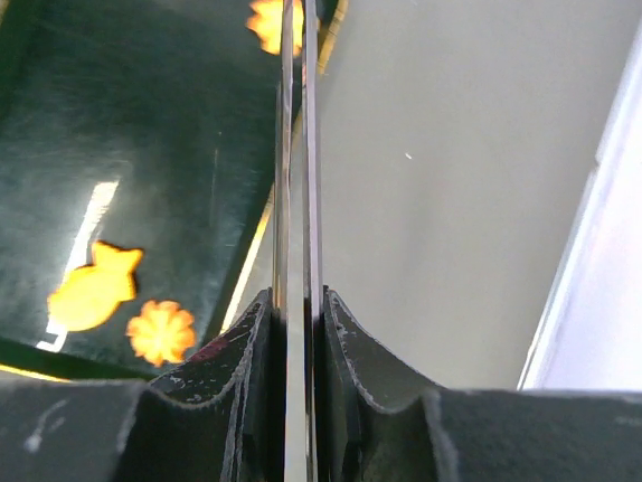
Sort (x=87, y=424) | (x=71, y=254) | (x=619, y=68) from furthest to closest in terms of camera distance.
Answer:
1. (x=619, y=68)
2. (x=71, y=254)
3. (x=87, y=424)

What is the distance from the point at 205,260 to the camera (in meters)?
0.30

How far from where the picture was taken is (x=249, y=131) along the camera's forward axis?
0.30 meters

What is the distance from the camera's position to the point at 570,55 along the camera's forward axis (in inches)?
14.53

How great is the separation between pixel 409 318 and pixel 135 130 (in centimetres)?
24.2

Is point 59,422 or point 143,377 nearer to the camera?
point 59,422

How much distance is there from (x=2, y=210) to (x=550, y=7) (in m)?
0.43

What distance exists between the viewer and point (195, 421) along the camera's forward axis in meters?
0.04

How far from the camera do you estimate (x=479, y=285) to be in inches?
14.35

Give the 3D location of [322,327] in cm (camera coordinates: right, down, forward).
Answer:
(0.0, 2.2, 11.0)

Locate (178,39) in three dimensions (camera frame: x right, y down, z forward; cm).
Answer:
(-9.3, -13.1, 28.0)

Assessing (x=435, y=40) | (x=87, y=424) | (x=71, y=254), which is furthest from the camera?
(x=435, y=40)

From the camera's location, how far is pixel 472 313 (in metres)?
0.36

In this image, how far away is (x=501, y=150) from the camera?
1.178 feet

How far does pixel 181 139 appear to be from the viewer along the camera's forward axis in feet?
0.94

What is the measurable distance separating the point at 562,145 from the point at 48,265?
1.323 ft

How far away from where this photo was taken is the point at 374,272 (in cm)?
33.7

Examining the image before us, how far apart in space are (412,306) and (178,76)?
0.24m

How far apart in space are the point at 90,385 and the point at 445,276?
0.34m

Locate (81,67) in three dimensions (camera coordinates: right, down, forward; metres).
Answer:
(-0.149, -0.108, 0.266)

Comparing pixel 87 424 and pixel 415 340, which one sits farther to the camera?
pixel 415 340

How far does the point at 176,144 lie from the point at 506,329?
30.2 centimetres

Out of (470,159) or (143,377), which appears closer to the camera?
(143,377)
